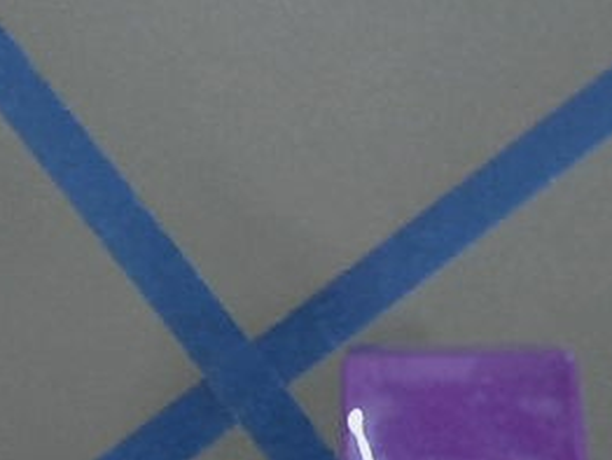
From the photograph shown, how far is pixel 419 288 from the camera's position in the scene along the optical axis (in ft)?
0.617

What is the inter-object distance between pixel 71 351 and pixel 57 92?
1.82 inches

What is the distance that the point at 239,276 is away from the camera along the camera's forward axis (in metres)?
0.191

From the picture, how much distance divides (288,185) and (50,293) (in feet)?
0.149

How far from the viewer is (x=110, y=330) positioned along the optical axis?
0.192m

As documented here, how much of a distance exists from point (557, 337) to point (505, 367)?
47 mm

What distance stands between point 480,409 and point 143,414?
2.79 inches

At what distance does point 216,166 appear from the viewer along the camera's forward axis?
19.4cm

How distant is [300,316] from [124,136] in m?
0.045

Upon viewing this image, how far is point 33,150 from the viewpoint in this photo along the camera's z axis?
19.7cm

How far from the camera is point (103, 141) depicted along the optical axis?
0.196 m

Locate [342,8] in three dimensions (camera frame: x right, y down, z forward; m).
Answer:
(0.007, -0.040, 0.196)

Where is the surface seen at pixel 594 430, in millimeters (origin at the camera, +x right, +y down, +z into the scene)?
(49, 34, 183)

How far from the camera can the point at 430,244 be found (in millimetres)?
189

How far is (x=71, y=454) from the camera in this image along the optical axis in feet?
0.621

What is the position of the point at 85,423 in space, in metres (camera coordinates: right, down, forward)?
(-0.038, 0.033, 0.190)

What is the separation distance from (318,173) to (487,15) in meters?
0.042

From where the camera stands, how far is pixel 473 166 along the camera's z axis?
0.624ft
